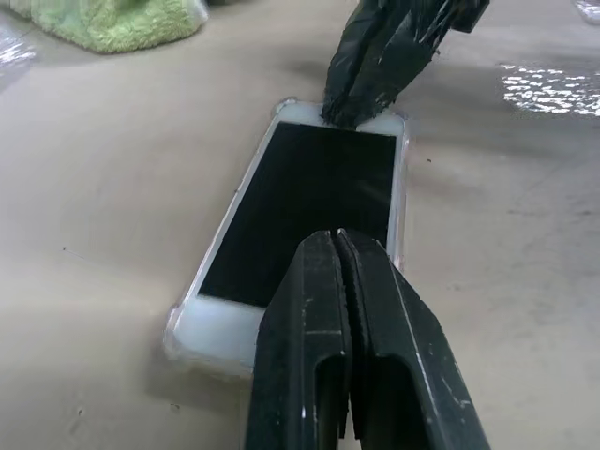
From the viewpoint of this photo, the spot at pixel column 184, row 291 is 0.106 metres away.
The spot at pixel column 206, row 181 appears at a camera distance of 0.136 metres.
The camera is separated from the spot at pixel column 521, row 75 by 0.189 metres.
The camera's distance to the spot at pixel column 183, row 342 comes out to 0.096 metres.
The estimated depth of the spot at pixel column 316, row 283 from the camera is 0.070 metres.
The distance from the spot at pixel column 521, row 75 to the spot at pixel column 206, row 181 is 0.169 metres.
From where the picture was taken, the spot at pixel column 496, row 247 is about 0.117 metres away.
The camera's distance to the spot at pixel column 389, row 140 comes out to 0.149 metres.
